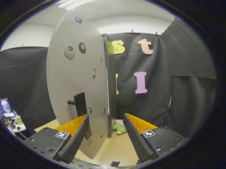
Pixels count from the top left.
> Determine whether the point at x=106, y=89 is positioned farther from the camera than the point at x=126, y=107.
No.
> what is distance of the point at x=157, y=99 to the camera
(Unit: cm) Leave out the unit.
93.0
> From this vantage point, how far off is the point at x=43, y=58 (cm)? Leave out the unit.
86.6
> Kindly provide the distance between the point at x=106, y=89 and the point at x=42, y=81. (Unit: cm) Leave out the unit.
124.0
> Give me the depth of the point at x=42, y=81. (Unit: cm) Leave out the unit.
89.8
